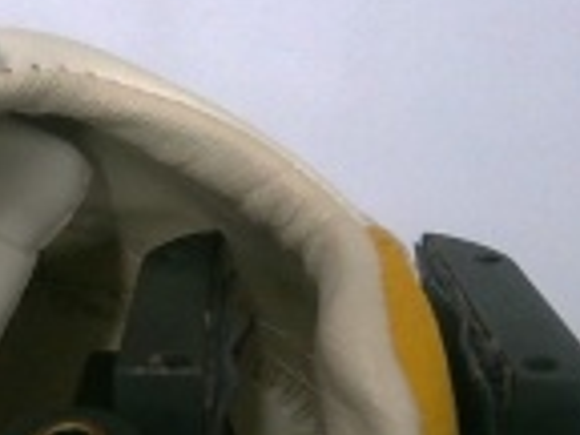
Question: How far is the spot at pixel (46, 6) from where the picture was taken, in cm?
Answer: 14.7 centimeters

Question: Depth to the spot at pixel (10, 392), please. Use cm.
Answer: 11.2 centimeters

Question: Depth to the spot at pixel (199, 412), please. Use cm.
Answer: 7.4 centimeters

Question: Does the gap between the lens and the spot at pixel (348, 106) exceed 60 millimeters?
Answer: yes

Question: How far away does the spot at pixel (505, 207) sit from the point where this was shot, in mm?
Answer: 151 millimeters

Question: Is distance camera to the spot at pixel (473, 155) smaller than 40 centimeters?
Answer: yes

